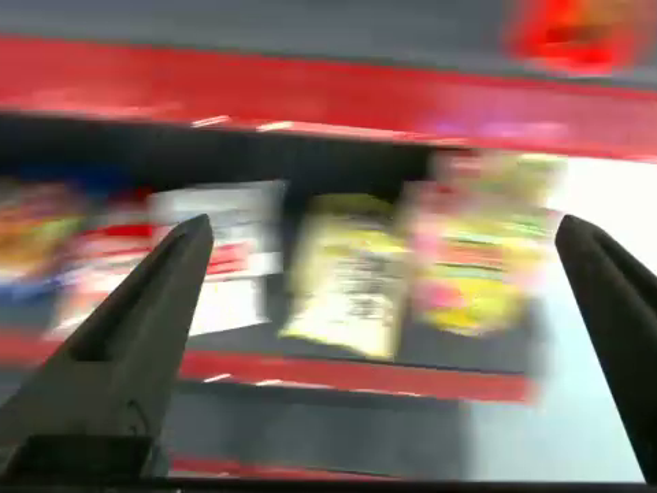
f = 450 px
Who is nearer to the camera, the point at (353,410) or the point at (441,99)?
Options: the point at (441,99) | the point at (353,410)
the point at (441,99)

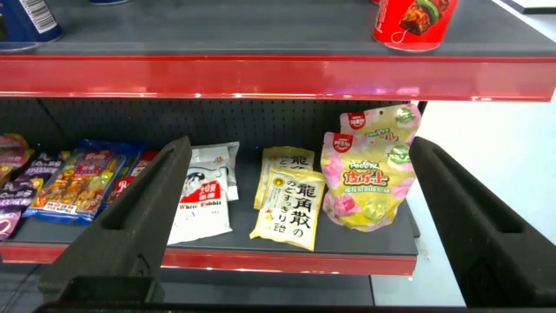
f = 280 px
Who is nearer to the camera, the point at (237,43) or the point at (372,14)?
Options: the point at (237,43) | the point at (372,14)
the point at (237,43)

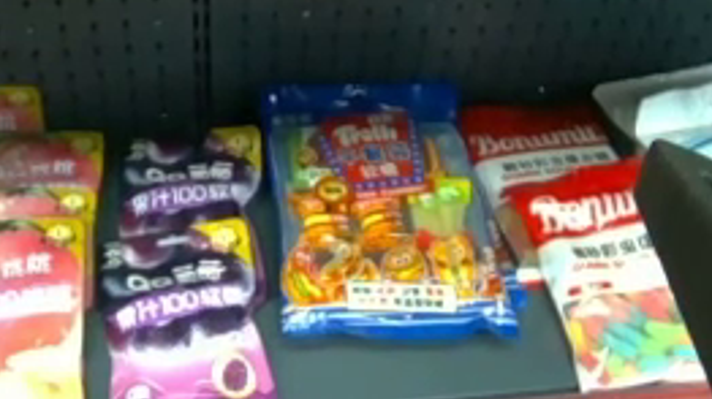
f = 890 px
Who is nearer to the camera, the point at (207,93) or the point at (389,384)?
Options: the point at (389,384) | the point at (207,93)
the point at (389,384)

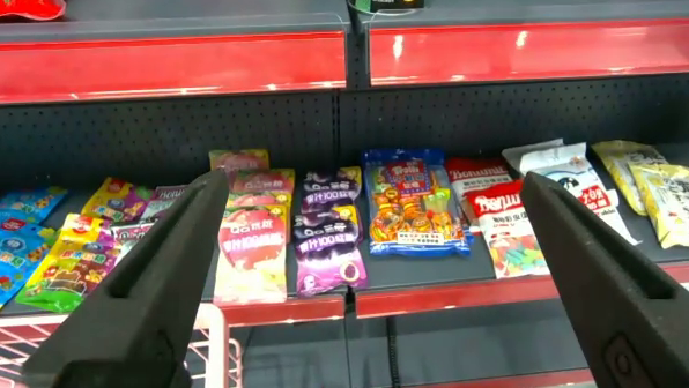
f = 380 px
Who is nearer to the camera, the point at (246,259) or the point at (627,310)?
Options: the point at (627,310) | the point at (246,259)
the point at (627,310)

